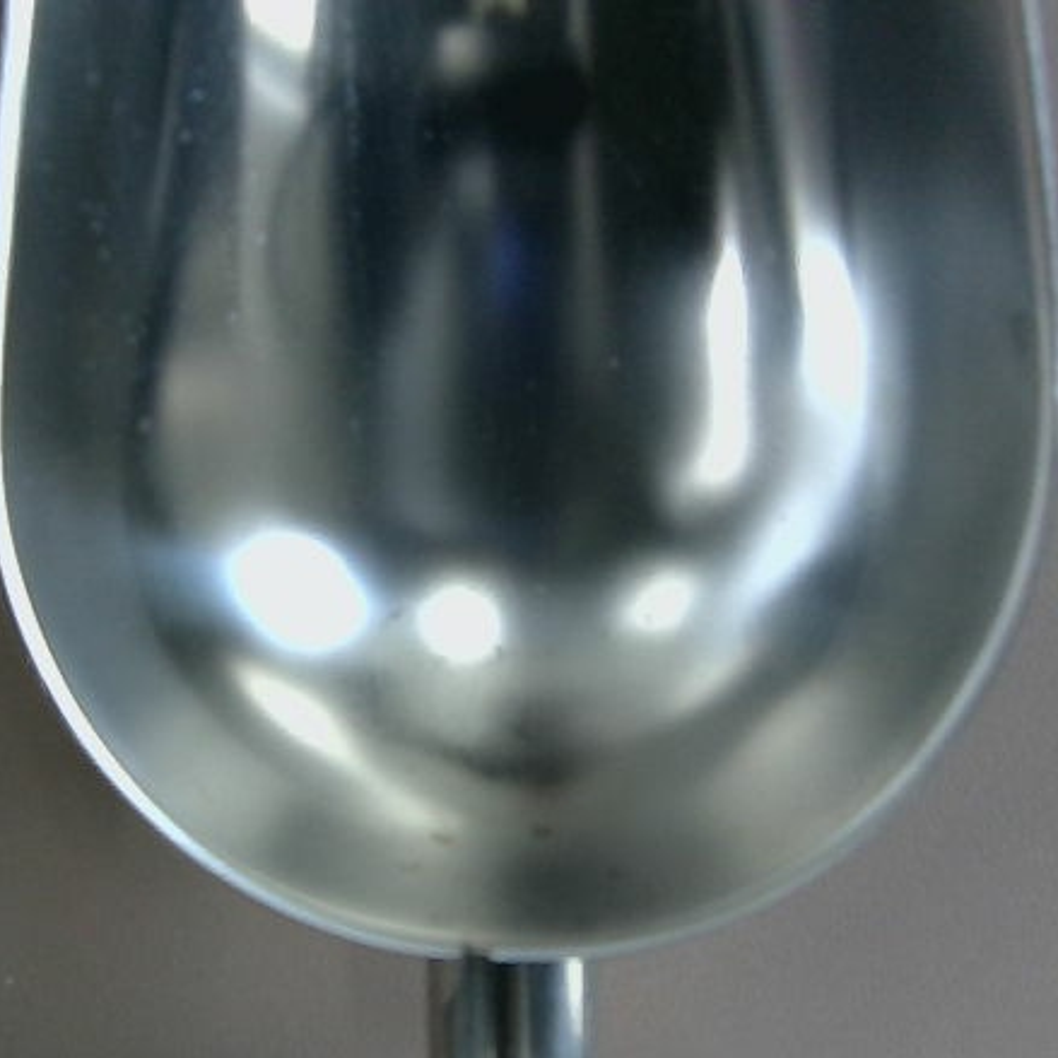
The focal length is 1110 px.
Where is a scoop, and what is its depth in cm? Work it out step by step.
Position in the image: (524, 398)
Edge pixels: (6, 577), (1025, 577)
Size in pixels = 1025 - 6 = 1019 px
Actual size ≈ 11.6 cm
Distance from the camera = focal length · actual size / size in pixels = 1110 · 11.6 / 1019 = 12.6 cm
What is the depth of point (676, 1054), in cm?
17.9
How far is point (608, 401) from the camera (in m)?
0.126
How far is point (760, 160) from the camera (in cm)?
12.4
